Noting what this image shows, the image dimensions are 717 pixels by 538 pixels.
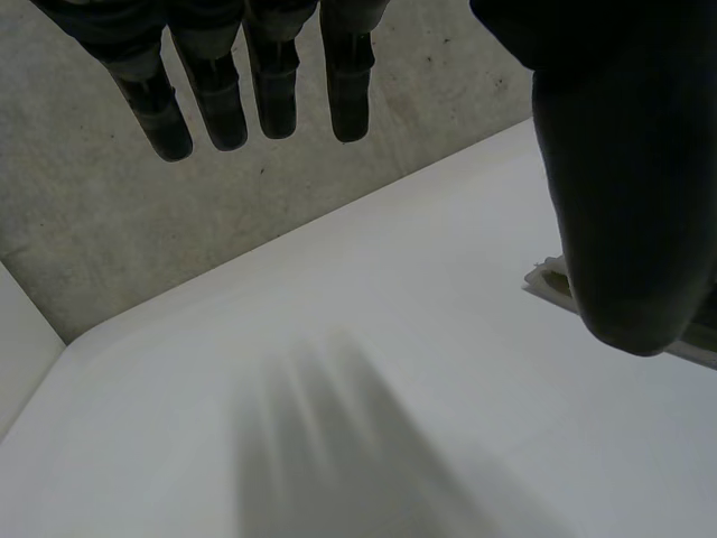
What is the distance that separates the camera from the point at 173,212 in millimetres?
626

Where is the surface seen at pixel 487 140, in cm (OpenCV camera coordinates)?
(21.4, -22.0, 73.1)

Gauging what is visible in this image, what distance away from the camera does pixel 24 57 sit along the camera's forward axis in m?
0.526

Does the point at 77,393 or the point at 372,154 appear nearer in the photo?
the point at 77,393

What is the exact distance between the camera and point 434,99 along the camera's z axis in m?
0.703

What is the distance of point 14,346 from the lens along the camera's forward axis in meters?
0.502

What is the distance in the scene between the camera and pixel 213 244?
655mm

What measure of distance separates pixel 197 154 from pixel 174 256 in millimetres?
152

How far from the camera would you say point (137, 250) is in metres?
0.625

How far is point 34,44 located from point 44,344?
370mm

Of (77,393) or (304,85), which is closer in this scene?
(77,393)

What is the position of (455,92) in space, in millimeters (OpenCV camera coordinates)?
(156, -293, 712)

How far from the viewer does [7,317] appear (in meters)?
0.518

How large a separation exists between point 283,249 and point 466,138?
36.6cm

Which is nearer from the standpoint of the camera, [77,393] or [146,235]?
[77,393]

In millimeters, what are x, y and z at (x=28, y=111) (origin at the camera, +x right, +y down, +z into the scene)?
(-411, -200, 541)

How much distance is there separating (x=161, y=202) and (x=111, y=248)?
3.75 inches

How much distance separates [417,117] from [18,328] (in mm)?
621

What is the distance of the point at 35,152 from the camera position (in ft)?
1.823

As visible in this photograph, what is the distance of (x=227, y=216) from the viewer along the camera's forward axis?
2.136 ft

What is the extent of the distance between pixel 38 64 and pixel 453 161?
56.5cm
